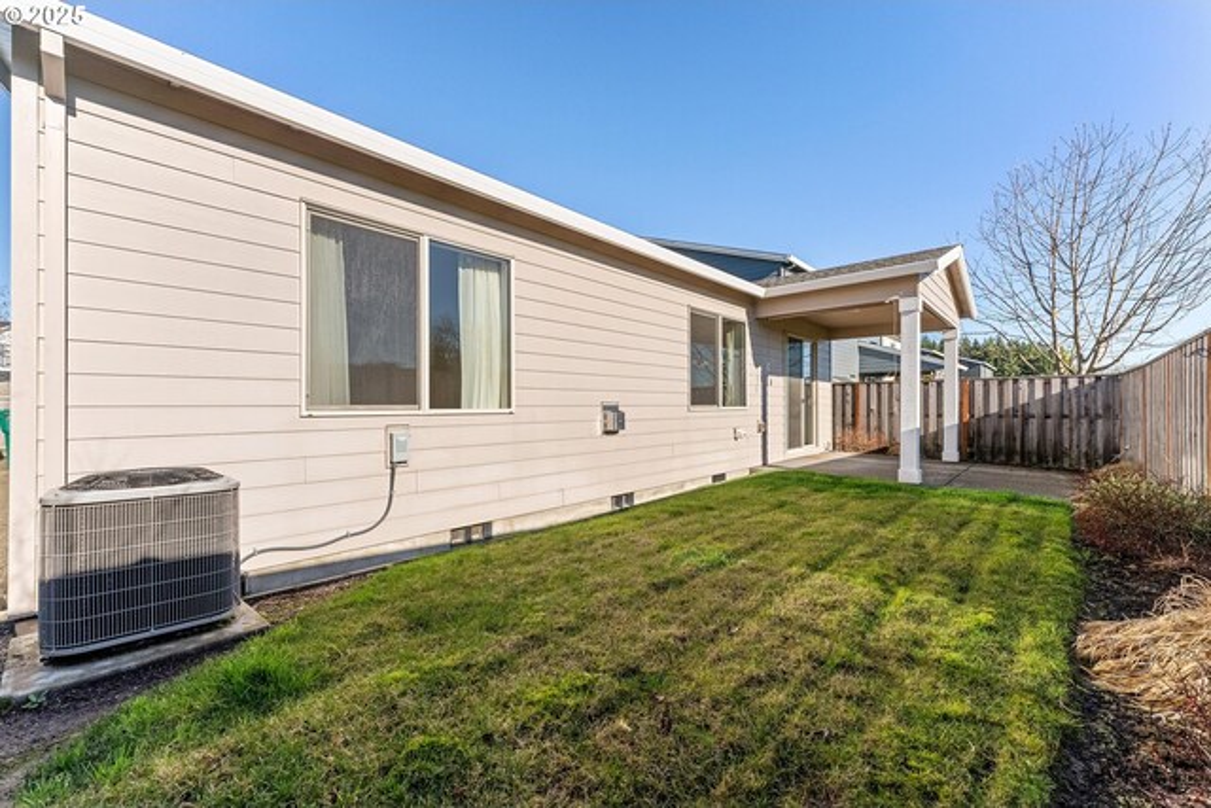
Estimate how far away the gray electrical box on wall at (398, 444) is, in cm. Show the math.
Edges: (398, 425), (399, 466)
Actual size: about 29.6 cm
Size in the image = sqrt((399 - 398)^2 + (466 - 425)^2) = 41 px
Focal length: about 520 px
Depth = focal length * actual size / size in the image = 520 * 29.6 / 41 = 375.4 cm
